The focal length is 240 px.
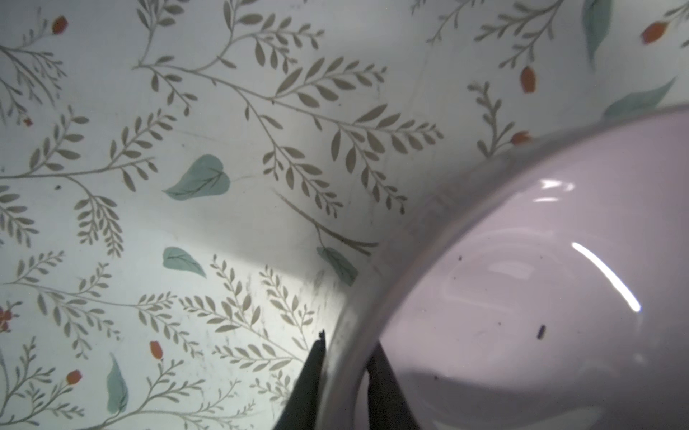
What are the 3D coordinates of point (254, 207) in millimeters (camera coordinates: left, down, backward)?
(43, -3, -115)

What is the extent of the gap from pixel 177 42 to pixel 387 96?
9.7cm

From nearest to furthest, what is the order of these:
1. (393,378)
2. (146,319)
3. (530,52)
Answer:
(393,378) → (530,52) → (146,319)

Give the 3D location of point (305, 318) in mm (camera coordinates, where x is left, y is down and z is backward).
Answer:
(20, 48, -121)

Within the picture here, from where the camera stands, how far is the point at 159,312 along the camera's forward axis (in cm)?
12.4

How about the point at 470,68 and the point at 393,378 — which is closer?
the point at 393,378

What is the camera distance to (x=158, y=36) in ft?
0.354

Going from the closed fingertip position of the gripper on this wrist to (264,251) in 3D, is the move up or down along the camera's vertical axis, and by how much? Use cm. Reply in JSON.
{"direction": "up", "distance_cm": 3.4}

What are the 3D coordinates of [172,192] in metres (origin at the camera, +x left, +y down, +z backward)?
(0.083, -0.010, -0.116)

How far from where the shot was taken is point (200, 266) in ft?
0.393

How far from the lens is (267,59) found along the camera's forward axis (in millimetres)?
107

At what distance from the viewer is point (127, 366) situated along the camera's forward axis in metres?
0.128

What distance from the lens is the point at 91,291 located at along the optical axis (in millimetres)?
124

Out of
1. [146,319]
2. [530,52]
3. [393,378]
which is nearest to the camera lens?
[393,378]

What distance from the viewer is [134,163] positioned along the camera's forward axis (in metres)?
0.115

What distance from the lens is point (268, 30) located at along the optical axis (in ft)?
0.347

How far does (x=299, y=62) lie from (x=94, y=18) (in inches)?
3.71

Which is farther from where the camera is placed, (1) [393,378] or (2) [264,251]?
(2) [264,251]

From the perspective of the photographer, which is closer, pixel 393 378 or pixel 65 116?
pixel 393 378

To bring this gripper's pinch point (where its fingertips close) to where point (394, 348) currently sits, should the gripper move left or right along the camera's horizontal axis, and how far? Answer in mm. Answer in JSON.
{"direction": "right", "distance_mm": 22}

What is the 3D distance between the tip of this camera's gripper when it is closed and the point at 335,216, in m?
0.054

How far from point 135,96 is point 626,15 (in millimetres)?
215

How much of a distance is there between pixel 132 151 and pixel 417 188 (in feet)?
0.444

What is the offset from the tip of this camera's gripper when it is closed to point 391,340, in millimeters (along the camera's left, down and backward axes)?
(-21, 0, -11)

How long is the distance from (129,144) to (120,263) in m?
0.056

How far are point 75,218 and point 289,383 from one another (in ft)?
0.433

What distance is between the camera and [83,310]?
0.411ft
